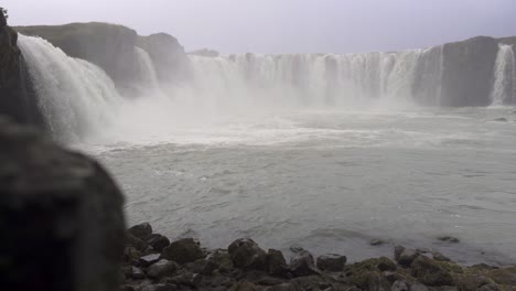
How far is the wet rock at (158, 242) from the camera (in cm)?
735.2
